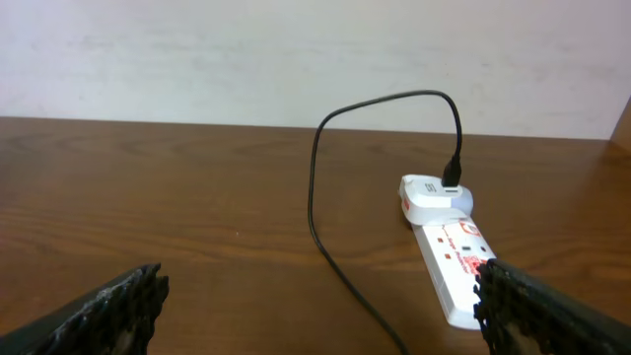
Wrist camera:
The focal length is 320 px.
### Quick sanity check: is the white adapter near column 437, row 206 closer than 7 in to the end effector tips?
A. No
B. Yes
A.

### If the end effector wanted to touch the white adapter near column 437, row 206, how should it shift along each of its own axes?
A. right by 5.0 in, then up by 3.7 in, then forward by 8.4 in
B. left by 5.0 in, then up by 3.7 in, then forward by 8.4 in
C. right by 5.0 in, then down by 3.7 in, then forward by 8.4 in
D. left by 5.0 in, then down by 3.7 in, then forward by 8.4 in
C.

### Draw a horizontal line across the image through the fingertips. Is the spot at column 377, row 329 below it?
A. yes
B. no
A.

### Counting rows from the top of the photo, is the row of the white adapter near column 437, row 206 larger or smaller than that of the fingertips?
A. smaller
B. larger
A.

